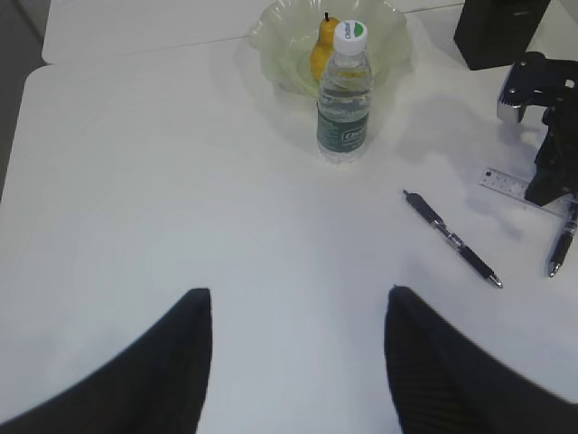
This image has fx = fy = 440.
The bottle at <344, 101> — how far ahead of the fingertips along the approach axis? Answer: Around 37.3 cm to go.
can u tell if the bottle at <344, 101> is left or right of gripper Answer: Pretty sure it's right.
